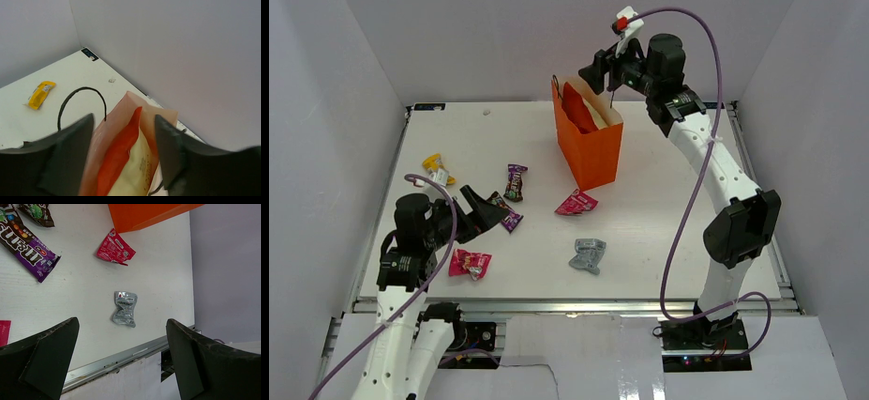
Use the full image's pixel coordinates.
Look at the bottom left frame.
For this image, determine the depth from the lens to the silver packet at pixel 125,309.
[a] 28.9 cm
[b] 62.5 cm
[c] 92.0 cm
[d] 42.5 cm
[d] 42.5 cm
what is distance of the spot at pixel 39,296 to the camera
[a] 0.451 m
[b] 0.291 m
[b] 0.291 m
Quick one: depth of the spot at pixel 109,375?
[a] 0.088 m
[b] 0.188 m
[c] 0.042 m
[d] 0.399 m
[d] 0.399 m
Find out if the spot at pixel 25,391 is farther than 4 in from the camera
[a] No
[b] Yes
[a] No
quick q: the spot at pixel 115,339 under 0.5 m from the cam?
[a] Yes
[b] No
[a] Yes
